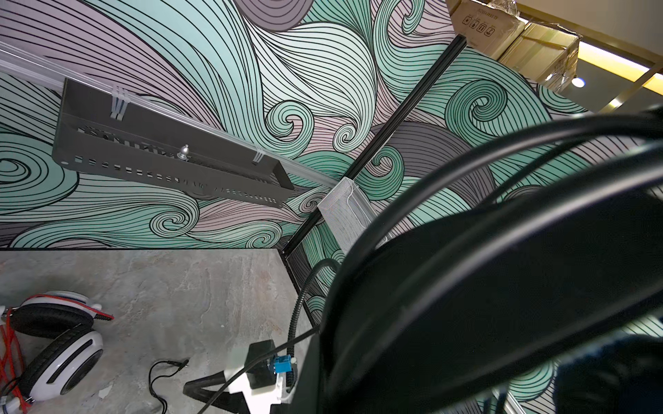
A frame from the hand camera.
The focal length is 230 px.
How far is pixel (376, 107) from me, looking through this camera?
Roughly 74.1 centimeters
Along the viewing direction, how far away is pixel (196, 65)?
Roughly 44.2 centimeters
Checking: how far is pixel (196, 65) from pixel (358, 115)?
Roughly 45.0 centimeters
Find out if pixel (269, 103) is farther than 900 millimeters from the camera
No
